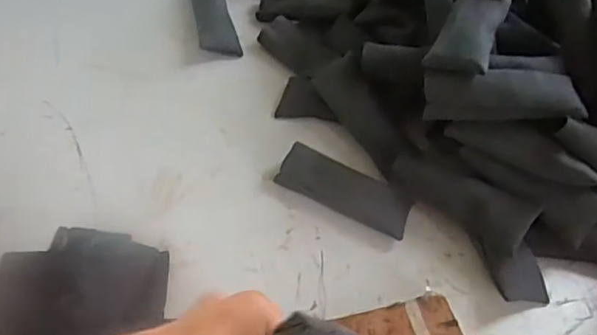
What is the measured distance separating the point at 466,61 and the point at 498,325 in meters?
0.182

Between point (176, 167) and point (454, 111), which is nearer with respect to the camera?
point (454, 111)

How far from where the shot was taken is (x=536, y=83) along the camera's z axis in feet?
1.375

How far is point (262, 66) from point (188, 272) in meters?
0.218

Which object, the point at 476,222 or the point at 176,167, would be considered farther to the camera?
the point at 176,167

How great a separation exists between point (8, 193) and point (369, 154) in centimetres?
28.5

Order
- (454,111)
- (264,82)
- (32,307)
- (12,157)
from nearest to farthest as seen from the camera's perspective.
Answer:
1. (32,307)
2. (454,111)
3. (12,157)
4. (264,82)

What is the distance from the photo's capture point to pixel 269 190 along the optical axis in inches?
18.10

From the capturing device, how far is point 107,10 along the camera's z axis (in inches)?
23.13

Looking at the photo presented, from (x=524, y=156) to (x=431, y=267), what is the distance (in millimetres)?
102

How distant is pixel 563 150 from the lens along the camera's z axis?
1.325ft

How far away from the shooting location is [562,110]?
40.7 cm

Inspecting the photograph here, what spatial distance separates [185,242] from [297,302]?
93mm

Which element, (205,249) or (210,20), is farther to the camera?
(210,20)

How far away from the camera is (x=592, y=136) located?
0.410 meters

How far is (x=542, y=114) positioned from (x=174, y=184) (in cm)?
27.3

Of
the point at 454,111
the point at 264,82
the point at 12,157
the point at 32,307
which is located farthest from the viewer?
the point at 264,82

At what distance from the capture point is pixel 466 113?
16.35 inches

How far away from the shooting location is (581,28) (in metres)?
0.445

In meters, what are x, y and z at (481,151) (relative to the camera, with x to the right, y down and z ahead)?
(0.132, -0.011, 0.429)

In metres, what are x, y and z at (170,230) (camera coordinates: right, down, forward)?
(-0.096, 0.047, 0.430)

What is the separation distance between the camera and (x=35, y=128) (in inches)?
18.92

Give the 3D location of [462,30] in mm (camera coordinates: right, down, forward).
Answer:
(117, -98, 427)
